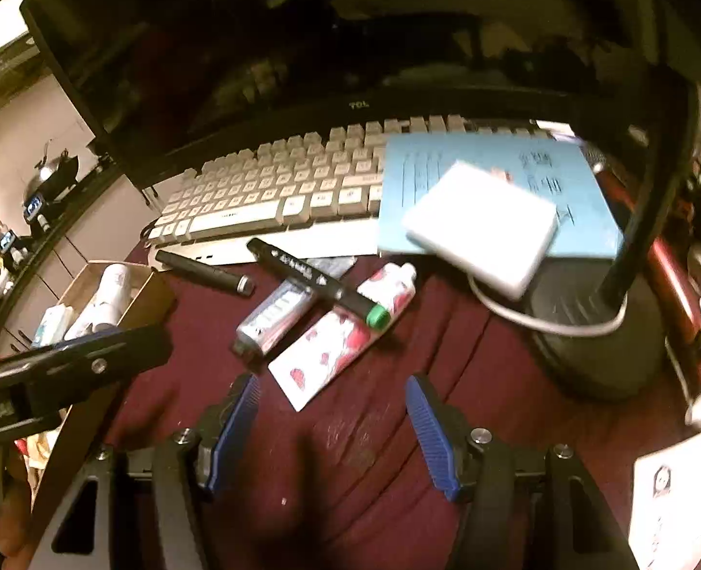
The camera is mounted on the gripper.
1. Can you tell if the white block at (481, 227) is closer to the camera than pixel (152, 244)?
Yes.
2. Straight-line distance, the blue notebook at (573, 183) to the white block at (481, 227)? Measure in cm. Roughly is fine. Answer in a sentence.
Measured point to point, the blue notebook at (573, 183) and the white block at (481, 227) are 10 centimetres apart.
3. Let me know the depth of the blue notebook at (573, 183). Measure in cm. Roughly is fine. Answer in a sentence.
Relative to the camera, the blue notebook at (573, 183) sits at a depth of 17 centimetres.
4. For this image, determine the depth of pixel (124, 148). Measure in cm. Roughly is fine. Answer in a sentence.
In this image, the depth of pixel (124, 148) is roughly 30 centimetres.
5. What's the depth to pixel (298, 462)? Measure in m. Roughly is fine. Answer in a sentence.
Along the camera's viewing axis, pixel (298, 462) is 0.13 metres out.
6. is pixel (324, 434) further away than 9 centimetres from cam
Yes.
